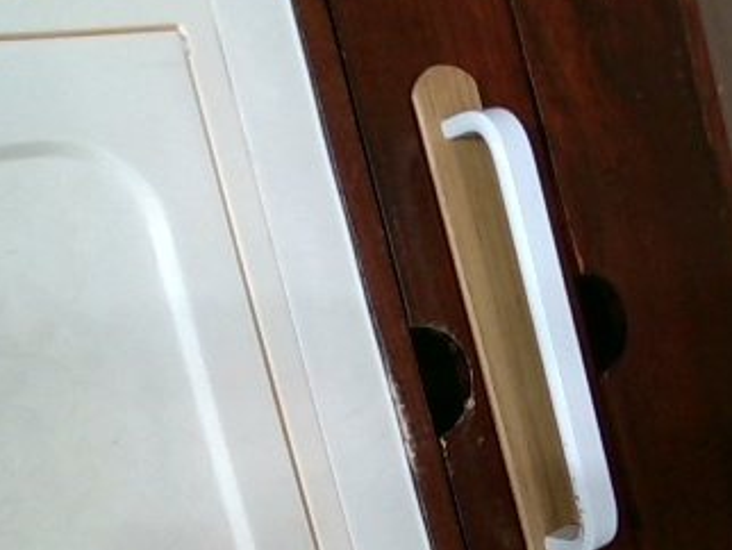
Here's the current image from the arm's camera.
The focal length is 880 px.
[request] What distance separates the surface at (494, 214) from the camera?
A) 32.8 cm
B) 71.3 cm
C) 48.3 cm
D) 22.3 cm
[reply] A)
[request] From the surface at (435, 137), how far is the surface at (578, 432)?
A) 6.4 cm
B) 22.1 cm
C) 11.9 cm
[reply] C)
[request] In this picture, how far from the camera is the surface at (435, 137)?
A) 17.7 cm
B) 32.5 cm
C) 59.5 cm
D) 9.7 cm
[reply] B)
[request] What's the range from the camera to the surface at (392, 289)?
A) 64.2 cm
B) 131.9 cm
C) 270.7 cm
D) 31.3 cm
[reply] D)
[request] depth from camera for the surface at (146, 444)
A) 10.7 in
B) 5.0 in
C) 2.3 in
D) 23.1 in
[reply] A)
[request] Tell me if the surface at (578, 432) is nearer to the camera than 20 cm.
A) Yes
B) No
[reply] B)
